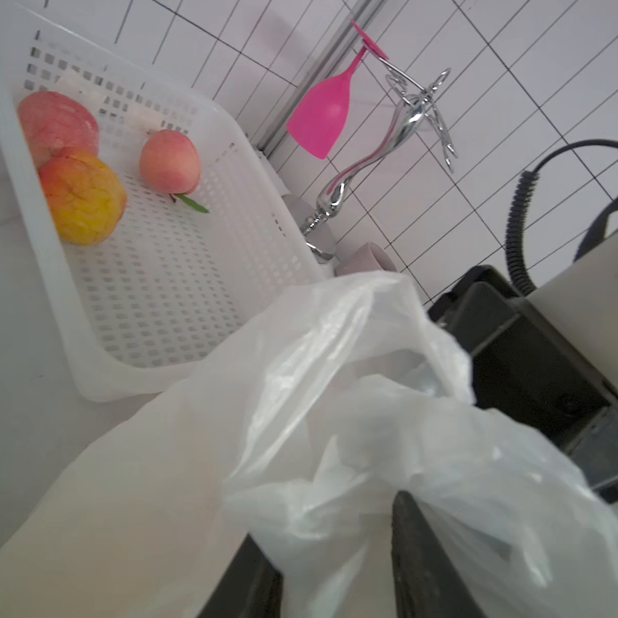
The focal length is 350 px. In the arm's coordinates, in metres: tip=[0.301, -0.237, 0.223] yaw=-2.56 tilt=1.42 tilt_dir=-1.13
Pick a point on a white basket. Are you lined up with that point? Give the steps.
White basket: pixel (152, 294)
Spot straight below the gripper: below the picture
Gap right in the picture ≈ -0.055 m
Gap up in the picture ≈ 0.233 m
Picture right, in the arm's axes = (cos(yaw), sin(yaw)) = (cos(-2.56), sin(-2.56)) = (-0.836, -0.549)
Picture up, in the arm's axes = (-sin(yaw), cos(yaw)) = (0.549, -0.836)
Move = gap right × picture right + gap up × picture up = -0.055 × (-0.836, -0.549) + 0.233 × (0.549, -0.836) = (0.174, -0.165) m
New position = tip + move = (0.301, -0.237) + (0.174, -0.165) = (0.475, -0.402) m
Length of the move = √(0.174² + (-0.165)²) = 0.240 m
Lined up (within 0.02 m)? 0.240 ≥ 0.02, so no
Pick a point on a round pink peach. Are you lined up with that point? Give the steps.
Round pink peach: pixel (170, 157)
Spot straight below the gripper: below the picture
Gap right in the picture ≈ -0.117 m
Gap up in the picture ≈ 0.374 m
Picture right, in the arm's axes = (cos(yaw), sin(yaw)) = (cos(-2.56), sin(-2.56)) = (-0.836, -0.549)
Picture up, in the arm's axes = (-sin(yaw), cos(yaw)) = (0.549, -0.836)
Move = gap right × picture right + gap up × picture up = -0.117 × (-0.836, -0.549) + 0.374 × (0.549, -0.836) = (0.303, -0.248) m
New position = tip + move = (0.301, -0.237) + (0.303, -0.248) = (0.604, -0.485) m
Length of the move = √(0.303² + (-0.248)²) = 0.392 m
Lined up (within 0.02 m)? 0.392 ≥ 0.02, so no
